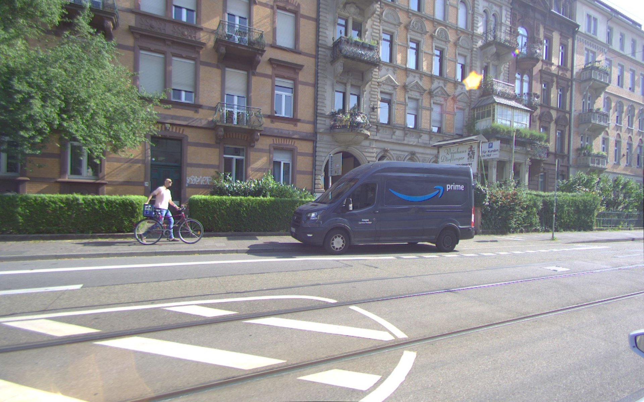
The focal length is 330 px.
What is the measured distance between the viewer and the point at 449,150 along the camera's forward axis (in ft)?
58.0

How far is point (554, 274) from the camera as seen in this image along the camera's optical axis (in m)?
7.17

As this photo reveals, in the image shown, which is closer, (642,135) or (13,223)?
(13,223)

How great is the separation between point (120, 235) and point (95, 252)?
2275 mm

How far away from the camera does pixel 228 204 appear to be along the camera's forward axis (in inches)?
436

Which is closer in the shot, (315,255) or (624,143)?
(315,255)

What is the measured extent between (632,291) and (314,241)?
6.59m

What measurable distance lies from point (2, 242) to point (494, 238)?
16.6m

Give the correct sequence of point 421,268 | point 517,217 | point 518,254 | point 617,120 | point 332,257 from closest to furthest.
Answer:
point 421,268
point 332,257
point 518,254
point 517,217
point 617,120

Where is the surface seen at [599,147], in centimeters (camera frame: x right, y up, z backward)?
(2784, 547, -3340)

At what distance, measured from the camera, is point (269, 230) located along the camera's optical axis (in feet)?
38.7

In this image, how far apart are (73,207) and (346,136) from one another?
1297 cm

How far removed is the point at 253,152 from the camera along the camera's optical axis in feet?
55.6

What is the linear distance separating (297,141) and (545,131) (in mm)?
23304

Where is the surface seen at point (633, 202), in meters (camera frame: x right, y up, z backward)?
(24.93, 0.06, -26.65)

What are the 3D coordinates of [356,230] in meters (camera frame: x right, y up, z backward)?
(0.89, -0.74, -9.25)

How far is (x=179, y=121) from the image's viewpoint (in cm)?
1521

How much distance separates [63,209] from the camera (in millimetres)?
9357

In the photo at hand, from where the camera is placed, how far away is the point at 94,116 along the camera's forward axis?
9.20 m

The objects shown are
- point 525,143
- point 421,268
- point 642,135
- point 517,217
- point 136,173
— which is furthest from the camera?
point 642,135

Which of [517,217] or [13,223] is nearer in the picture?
[13,223]

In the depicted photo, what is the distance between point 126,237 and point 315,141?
36.0 feet

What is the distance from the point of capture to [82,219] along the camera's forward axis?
9.53 metres
